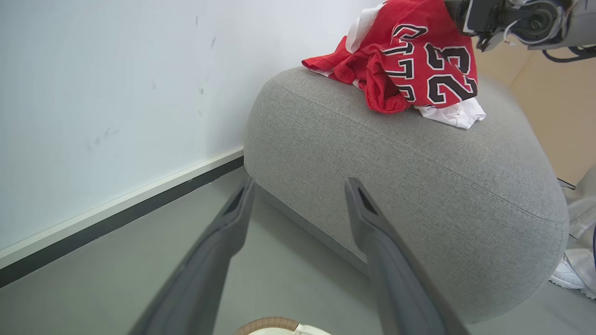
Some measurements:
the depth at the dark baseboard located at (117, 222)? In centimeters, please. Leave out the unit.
43.6

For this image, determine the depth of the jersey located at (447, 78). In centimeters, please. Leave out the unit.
29.1

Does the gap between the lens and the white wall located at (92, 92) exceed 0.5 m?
nope

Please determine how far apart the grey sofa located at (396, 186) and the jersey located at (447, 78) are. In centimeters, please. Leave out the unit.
15.9

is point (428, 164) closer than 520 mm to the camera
yep

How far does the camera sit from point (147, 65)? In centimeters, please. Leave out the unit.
35.3

